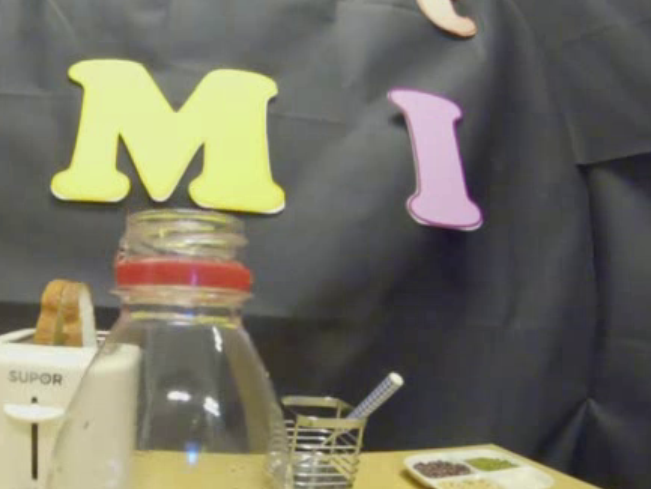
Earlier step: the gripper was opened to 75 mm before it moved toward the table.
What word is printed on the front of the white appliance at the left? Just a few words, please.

The word "SUPOR"

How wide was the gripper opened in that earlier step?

The gripper was opened to 75 mm.

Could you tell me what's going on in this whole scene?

A clear bottle with a red ring around its neck stands in the foreground, with a white toaster holding bread to its left. To its right are a small wire basket with a patterned handle sticking out and a white divided dish holding what look like beans or grains. Behind them hangs a dark sheet decorated with colourful letters, including a yellow M and a light purple I.

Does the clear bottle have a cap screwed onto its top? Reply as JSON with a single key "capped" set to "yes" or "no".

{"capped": "no"}

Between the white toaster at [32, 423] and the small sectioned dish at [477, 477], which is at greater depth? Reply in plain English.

Between the white toaster at [32, 423] and the small sectioned dish at [477, 477], the greater distance from the camera belongs to the small sectioned dish.

